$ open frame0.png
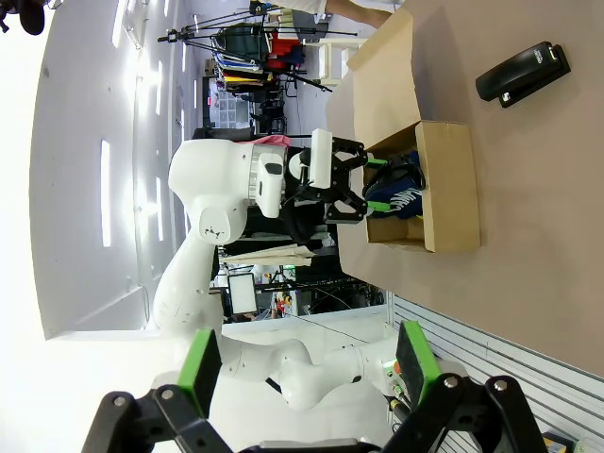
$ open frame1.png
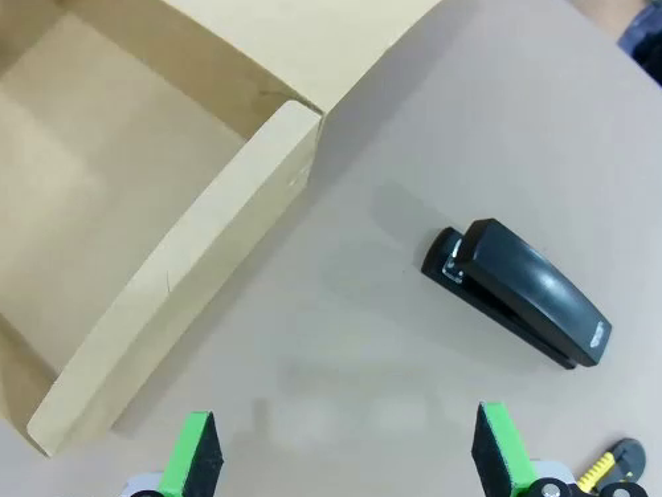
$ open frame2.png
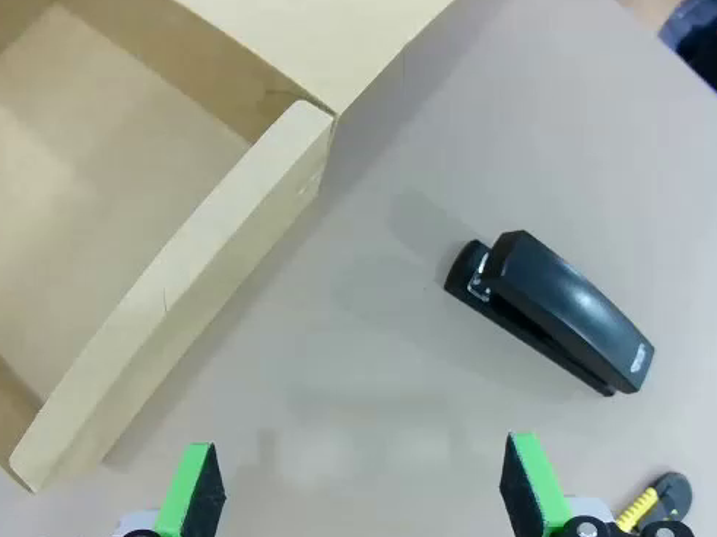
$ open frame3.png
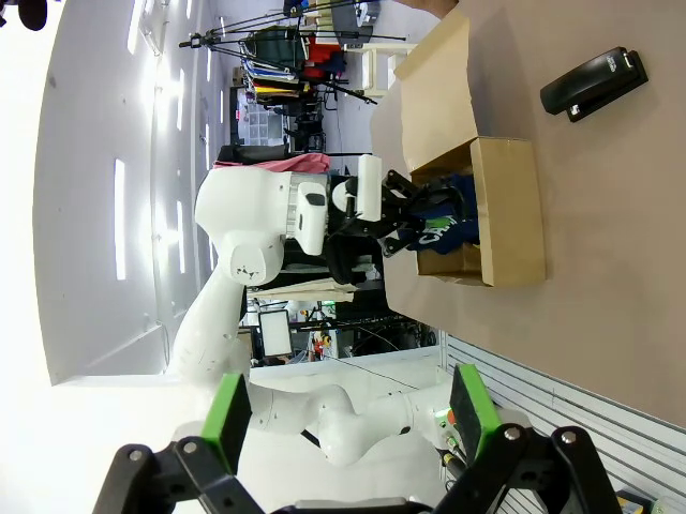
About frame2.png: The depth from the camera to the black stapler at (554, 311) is 0.24 m.
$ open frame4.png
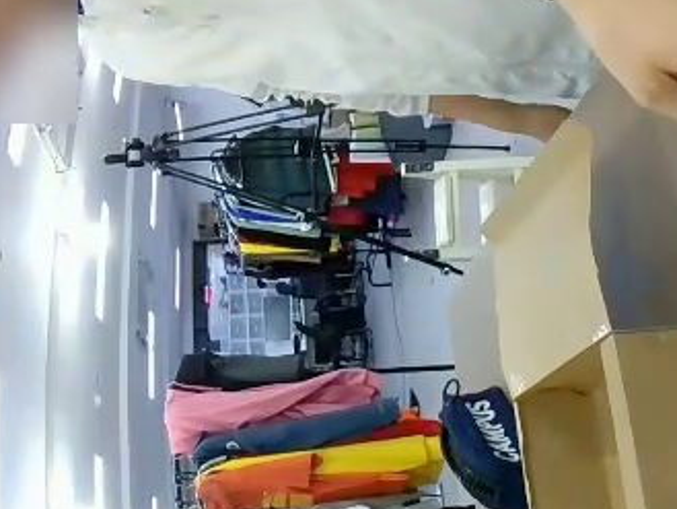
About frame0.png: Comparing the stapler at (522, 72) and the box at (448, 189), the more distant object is the box.
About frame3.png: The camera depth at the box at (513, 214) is 0.44 m.
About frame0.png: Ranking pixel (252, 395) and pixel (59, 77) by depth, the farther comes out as pixel (59, 77).
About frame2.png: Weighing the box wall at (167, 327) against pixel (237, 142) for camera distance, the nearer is the box wall at (167, 327).
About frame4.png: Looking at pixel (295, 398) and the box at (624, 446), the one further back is pixel (295, 398).
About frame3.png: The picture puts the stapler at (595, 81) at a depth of 0.28 m.
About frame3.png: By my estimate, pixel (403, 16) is 2.77 m from the camera.
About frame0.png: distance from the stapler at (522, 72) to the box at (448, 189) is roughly 0.20 m
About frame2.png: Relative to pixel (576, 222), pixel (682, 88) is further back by 0.05 m.
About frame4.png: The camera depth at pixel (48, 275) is 4.66 m.
